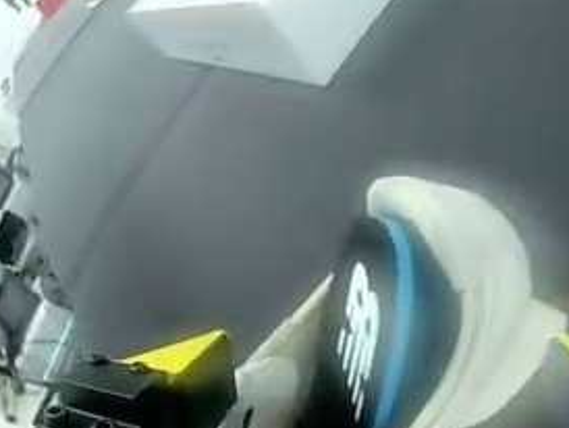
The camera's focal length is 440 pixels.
How far is the point at (x=131, y=399) from me, looking through this camera, in centimeters?
Answer: ~7.6cm.
How far is the point at (x=516, y=79) from me, looking through this camera, in centimeters?
Answer: ~26.2cm.
How far is the point at (x=77, y=399) from me, looking through this camera, in centimeters?
Answer: ~7.8cm.
How far is the point at (x=71, y=88) from me, looking through this camera, in centimeters?
Answer: ~100.2cm.
How far is the point at (x=231, y=298) from me, looking through this camera, in centimeters?
Answer: ~33.7cm.
How far is the point at (x=318, y=177) from me, looking through this camera, in centimeters?
Answer: ~33.4cm.
